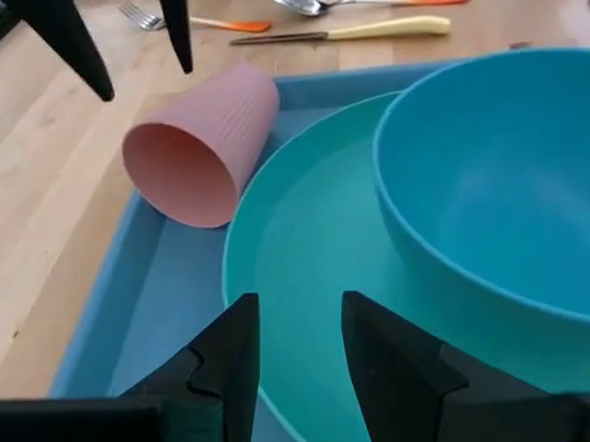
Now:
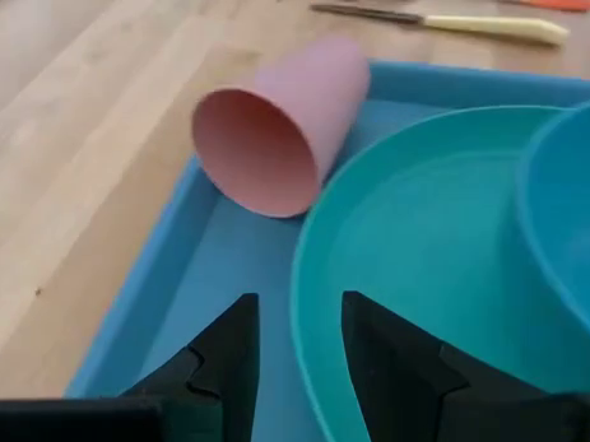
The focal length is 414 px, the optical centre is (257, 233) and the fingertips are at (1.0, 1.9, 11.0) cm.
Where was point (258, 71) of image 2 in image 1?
[173, 105]
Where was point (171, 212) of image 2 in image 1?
[120, 239]
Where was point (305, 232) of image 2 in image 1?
[224, 232]
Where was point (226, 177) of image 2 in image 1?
[162, 200]
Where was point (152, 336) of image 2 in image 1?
[117, 353]
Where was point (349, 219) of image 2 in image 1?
[269, 218]
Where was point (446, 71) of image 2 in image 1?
[344, 74]
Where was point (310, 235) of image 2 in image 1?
[230, 234]
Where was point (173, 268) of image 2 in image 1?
[128, 287]
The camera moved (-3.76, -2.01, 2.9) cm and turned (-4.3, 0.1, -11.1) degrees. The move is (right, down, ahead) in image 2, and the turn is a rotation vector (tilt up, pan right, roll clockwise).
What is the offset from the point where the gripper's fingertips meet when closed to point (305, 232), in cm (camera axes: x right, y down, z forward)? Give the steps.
Same point in image 1: (224, 232)
Lens distortion: small
With the camera's turn undone = (224, 232) rotated by (4.3, -0.1, 11.1) degrees = (227, 195)
Shift in x = 227 - 305 = -78 px
Pixels from centre = 227 - 257 = -30 px
Depth = (focal length · move right - pixels from centre · move ahead) / shift = (414 · (-3.76) - (-30) · 2.9) / (-78) = (-1556.64 - (-87)) / (-78) = -1469.64 / (-78) = 18.8 cm
Right of the camera = (x - centre x) · depth / focal length = (305 - 257) · 18.8 / 414 = 2.2 cm
Down from the camera = (y - centre y) · depth / focal length = (232 - 233) · 18.8 / 414 = 0.0 cm
Offset = (right, down, depth) - fingertips = (2.2, 0.0, 18.8) - (1.0, 1.9, 11.0) = (1.2, -1.9, 7.8) cm
Between the fingers? no
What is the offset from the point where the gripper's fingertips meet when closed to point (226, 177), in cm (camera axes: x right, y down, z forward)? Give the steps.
Same point in image 1: (162, 200)
Lens distortion: small
With the camera's turn undone = (162, 200) rotated by (4.3, -0.1, 11.1) degrees = (171, 151)
Shift in x = 171 - 226 = -55 px
Pixels from centre = 171 - 257 = -86 px
Depth = (focal length · move right - pixels from centre · move ahead) / shift = (414 · (-3.76) - (-86) · 2.9) / (-55) = (-1556.64 - (-249.4)) / (-55) = -1307.24 / (-55) = 23.8 cm
Right of the camera = (x - centre x) · depth / focal length = (226 - 257) · 23.8 / 414 = -1.8 cm
Down from the camera = (y - centre y) · depth / focal length = (177 - 233) · 23.8 / 414 = -3.2 cm
Offset = (right, down, depth) - fingertips = (-1.8, -3.2, 23.8) - (1.0, 1.9, 11.0) = (-2.8, -5.1, 12.8) cm
Between the fingers? no
